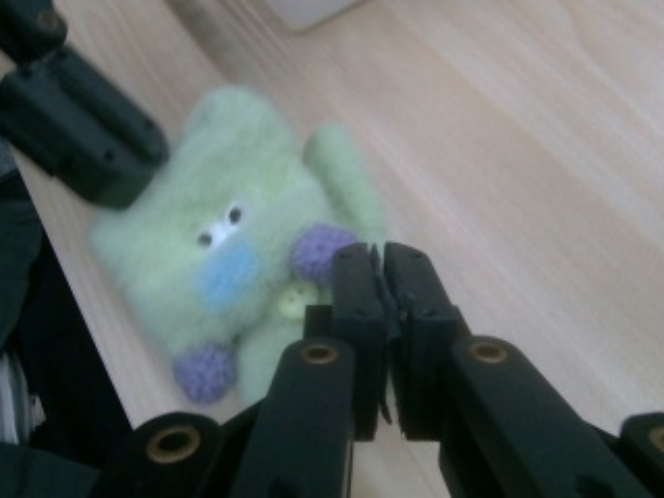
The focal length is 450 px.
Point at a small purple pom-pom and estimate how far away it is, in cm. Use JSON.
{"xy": [204, 368], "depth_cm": 13.9}
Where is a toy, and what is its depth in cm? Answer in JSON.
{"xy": [216, 250], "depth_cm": 14.0}
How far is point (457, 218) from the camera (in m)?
0.175
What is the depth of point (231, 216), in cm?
14.2
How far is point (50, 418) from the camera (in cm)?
24.5
